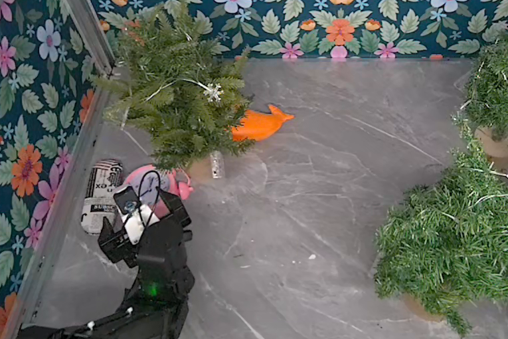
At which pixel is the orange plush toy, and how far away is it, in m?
(255, 125), 1.060 m
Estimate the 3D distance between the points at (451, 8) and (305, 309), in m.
0.741
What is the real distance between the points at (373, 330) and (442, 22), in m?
0.708
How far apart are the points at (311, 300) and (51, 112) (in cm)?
67.3
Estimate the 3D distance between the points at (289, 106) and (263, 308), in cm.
45.7
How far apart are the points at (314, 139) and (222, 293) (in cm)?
37.0
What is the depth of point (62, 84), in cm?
108.1
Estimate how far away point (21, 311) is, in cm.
90.2
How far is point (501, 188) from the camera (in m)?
0.578
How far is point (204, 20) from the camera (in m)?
1.172
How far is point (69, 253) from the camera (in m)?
0.920
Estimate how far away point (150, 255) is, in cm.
66.4
